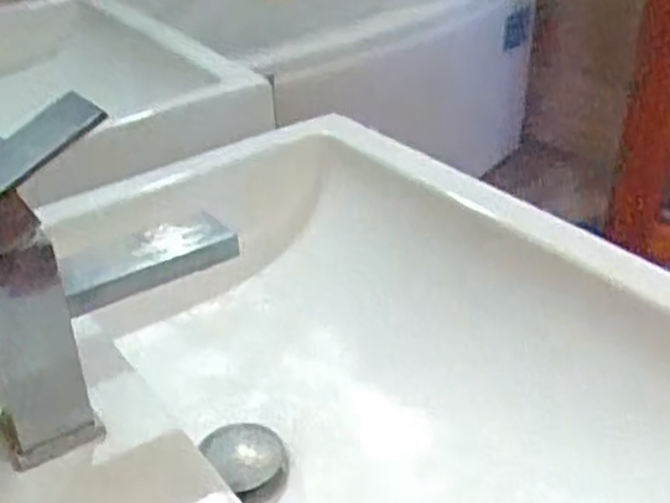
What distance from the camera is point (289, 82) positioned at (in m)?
2.417

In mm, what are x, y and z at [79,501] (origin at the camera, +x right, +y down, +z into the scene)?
(-134, 131, 410)

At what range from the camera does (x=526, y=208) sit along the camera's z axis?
66.4cm

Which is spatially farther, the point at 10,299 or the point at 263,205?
the point at 263,205

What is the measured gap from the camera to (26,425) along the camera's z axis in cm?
43.5

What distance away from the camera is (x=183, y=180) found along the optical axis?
785mm

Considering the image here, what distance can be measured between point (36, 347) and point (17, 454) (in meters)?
0.063

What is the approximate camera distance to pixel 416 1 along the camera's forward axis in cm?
222.1

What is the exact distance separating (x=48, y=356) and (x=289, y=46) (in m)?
2.346

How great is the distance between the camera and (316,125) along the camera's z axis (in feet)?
2.665

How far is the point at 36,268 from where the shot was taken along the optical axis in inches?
15.91

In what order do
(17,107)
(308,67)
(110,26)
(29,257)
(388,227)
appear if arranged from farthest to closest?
(308,67) → (17,107) → (110,26) → (388,227) → (29,257)

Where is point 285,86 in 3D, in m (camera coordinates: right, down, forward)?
(-0.151, -0.504, 2.415)

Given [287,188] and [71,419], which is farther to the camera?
[287,188]

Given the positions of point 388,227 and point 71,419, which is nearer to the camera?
point 71,419

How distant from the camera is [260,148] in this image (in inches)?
30.72

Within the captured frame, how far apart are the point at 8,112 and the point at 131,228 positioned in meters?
0.913

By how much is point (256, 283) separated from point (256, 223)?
6.6 cm

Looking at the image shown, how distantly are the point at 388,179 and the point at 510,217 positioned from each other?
5.09 inches

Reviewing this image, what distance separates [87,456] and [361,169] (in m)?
0.408

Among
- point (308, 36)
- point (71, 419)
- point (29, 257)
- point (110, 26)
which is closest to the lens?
point (29, 257)

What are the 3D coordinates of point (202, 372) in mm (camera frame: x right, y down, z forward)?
(-114, 104, 677)

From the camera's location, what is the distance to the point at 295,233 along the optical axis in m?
0.818
